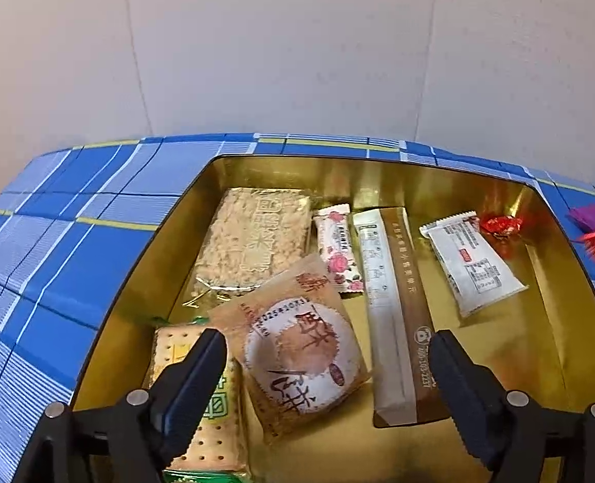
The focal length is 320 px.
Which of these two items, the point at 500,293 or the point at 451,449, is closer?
the point at 451,449

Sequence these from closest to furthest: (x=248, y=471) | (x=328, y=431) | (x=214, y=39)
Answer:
(x=248, y=471)
(x=328, y=431)
(x=214, y=39)

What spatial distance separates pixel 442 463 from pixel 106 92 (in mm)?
576

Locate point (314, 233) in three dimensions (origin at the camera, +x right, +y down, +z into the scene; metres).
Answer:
(0.012, -0.006, 0.234)

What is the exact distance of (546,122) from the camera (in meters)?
0.308

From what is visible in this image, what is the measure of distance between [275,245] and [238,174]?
0.266 ft

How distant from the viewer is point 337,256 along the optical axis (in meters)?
0.214

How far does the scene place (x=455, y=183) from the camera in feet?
0.754

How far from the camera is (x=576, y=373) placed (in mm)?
127

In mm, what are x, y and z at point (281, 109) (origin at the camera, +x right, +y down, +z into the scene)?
(-23, -170, 384)

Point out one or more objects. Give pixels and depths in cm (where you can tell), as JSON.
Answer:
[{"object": "gold box", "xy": [566, 351], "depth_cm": 14.4}, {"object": "white packet", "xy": [476, 268], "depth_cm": 19.1}, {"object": "long sachet", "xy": [388, 309], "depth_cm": 18.3}, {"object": "cracker pack", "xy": [206, 423]}, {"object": "round pastry packet", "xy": [303, 351], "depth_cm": 15.0}]

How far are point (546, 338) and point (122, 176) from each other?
0.451m

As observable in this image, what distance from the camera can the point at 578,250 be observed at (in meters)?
0.220

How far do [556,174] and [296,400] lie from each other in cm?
43.3

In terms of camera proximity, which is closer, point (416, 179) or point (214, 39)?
point (416, 179)

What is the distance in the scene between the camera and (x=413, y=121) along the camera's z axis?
1.195ft

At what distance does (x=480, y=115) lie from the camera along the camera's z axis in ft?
1.096

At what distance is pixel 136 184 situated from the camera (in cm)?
32.5
